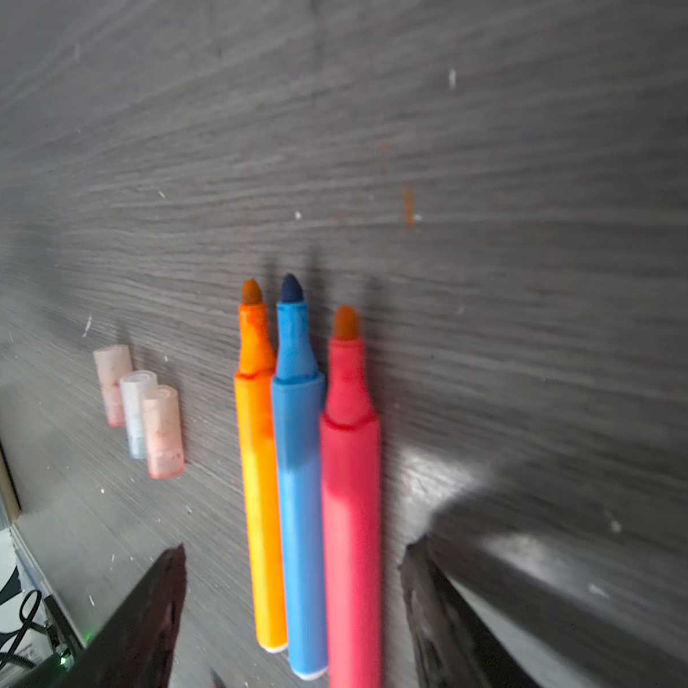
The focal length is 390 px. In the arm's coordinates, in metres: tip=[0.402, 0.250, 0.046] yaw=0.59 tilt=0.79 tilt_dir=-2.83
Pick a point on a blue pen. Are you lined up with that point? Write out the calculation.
Blue pen: pixel (300, 476)
Where the gripper would land, going straight down: (327, 538)
Offset right in the picture ≈ -0.009 m
Offset up in the picture ≈ 0.013 m
Picture right, in the arm's axes = (cos(yaw), sin(yaw)) = (cos(0.59), sin(0.59)) = (0.831, 0.556)
Picture up, in the arm's axes = (-sin(yaw), cos(yaw)) = (-0.556, 0.831)
Move = offset right × picture right + offset up × picture up = -0.009 × (0.831, 0.556) + 0.013 × (-0.556, 0.831) = (-0.015, 0.006) m
New position = tip + move = (0.402, 0.250) + (-0.015, 0.006) = (0.387, 0.256) m
Length of the move = √((-0.015)² + 0.006²) = 0.016 m
Lined up (within 0.02 m)? 0.016 < 0.02, so yes
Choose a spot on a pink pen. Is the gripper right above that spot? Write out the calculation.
Pink pen: pixel (350, 506)
Where the gripper would land, going straight down: (327, 538)
Offset right in the picture ≈ 0.006 m
Offset up in the picture ≈ 0.011 m
Picture right, in the arm's axes = (cos(yaw), sin(yaw)) = (cos(0.59), sin(0.59)) = (0.831, 0.556)
Picture up, in the arm's axes = (-sin(yaw), cos(yaw)) = (-0.556, 0.831)
Move = offset right × picture right + offset up × picture up = 0.006 × (0.831, 0.556) + 0.011 × (-0.556, 0.831) = (-0.001, 0.012) m
New position = tip + move = (0.402, 0.250) + (-0.001, 0.012) = (0.401, 0.262) m
Length of the move = √((-0.001)² + 0.012²) = 0.012 m
Lined up (within 0.02 m)? 0.012 < 0.02, so yes
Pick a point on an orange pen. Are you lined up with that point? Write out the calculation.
Orange pen: pixel (261, 476)
Where the gripper would land, going straight down: (327, 538)
Offset right in the picture ≈ -0.025 m
Offset up in the picture ≈ 0.007 m
Picture right, in the arm's axes = (cos(yaw), sin(yaw)) = (cos(0.59), sin(0.59)) = (0.831, 0.556)
Picture up, in the arm's axes = (-sin(yaw), cos(yaw)) = (-0.556, 0.831)
Move = offset right × picture right + offset up × picture up = -0.025 × (0.831, 0.556) + 0.007 × (-0.556, 0.831) = (-0.025, -0.008) m
New position = tip + move = (0.402, 0.250) + (-0.025, -0.008) = (0.377, 0.242) m
Length of the move = √((-0.025)² + (-0.008)²) = 0.026 m
Lined up (within 0.02 m)? 0.026 ≥ 0.02, so no
